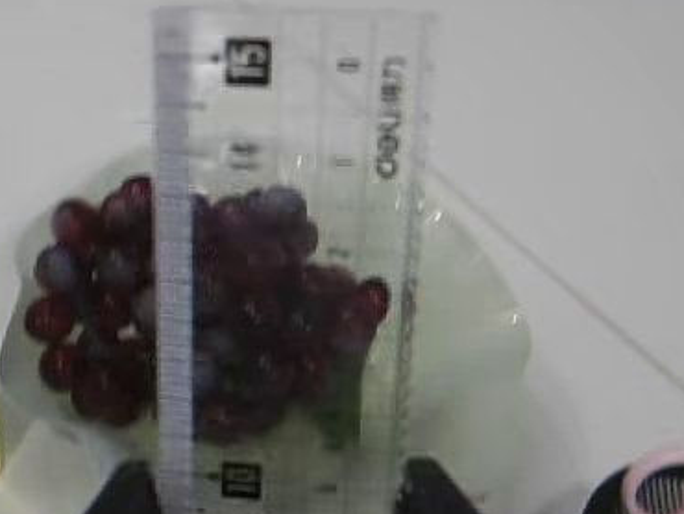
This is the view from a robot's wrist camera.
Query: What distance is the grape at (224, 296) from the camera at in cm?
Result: 10.2 cm
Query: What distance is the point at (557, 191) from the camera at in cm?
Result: 56.1 cm
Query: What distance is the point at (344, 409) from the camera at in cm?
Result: 10.6 cm
